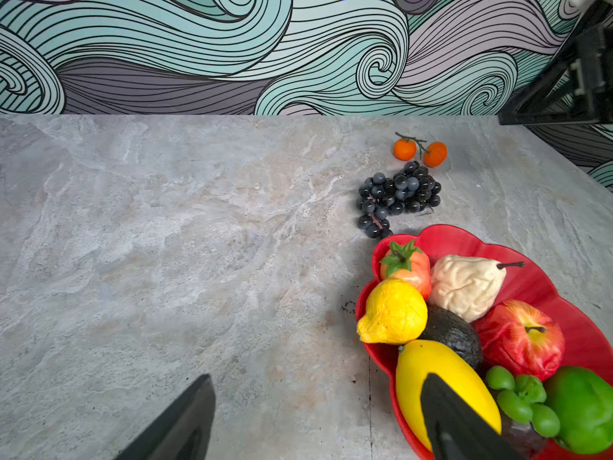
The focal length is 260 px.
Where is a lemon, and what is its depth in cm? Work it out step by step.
Pixel: (393, 321)
Edges: (384, 342), (408, 283)
Size in pixels = √((408 - 384)² + (342 - 283)²) = 64 px
True size ≈ 5.2 cm
Distance = focal length × true size / size in pixels = 260 × 5.2 / 64 = 21.1 cm
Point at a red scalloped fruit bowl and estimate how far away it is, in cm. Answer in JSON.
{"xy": [528, 286], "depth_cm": 30.8}
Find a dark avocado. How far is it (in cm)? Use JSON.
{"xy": [446, 328], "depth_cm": 23.8}
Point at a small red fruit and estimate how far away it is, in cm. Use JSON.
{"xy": [523, 342], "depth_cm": 23.1}
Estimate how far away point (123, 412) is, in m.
0.216
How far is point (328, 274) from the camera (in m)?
0.324
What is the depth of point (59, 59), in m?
0.417
